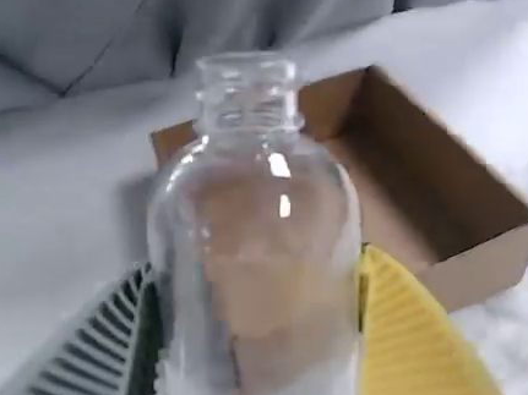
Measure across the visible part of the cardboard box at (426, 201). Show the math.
True span ≈ 16.7 cm
Edges: (304, 88), (515, 284)
Span in the image = √((515 − 304)² + (284 − 88)²) = 288 px
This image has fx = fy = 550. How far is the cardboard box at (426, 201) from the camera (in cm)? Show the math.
Depth = focal length × true span / span in the image = 550 × 16.7 / 288 = 31.9 cm
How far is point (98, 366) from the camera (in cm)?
9.2
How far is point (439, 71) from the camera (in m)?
0.443
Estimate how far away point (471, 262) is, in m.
0.256
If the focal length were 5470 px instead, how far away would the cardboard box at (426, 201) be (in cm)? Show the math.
Depth = focal length × true span / span in the image = 5470 × 16.7 / 288 = 317.2 cm
